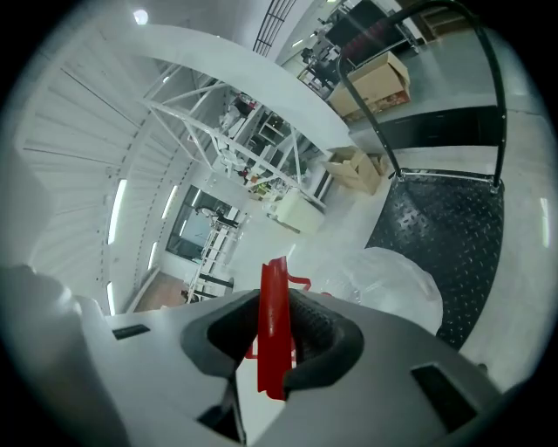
The surface at (327, 246) sits 42 in from the camera.
Looking through the camera, the red handle at (273, 323) is about 3 in away.
The surface at (234, 204) is at a depth of 210 in.
The distance between the lens and the surface at (168, 126) is 38 in.
Between the surface at (354, 244) and the surface at (317, 274), the object deeper in the scene is the surface at (317, 274).
Seen from the camera, the surface at (353, 176) lies at a depth of 32 in.
In this image, the depth of the surface at (338, 140) is roughly 37 in.
